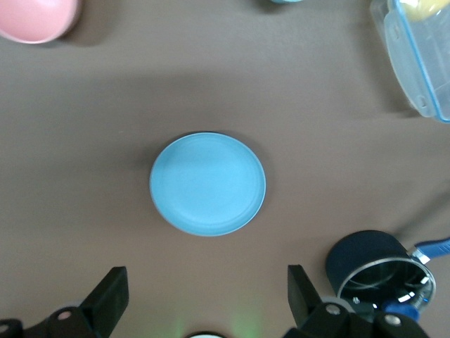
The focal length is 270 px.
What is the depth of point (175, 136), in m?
0.46
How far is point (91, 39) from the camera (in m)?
0.40
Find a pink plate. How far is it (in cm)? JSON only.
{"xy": [29, 21], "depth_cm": 37.8}
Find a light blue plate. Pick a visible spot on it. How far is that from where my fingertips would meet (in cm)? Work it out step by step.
Where the fingertips would meet: at (208, 269), depth ≈ 16.4 cm
Light blue plate: at (208, 179), depth ≈ 48.7 cm
Ahead = object depth - fingertip depth = 48.7 - 16.4 = 32.3 cm
Right of the fingertips ≈ -2.2 cm
Down from the fingertips ≈ -4.4 cm
Straight-line distance = √(ahead² + right² + down²) = √(32.3² + (-2.2)² + (-4.4)²) = 32.7 cm
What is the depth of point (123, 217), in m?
0.52
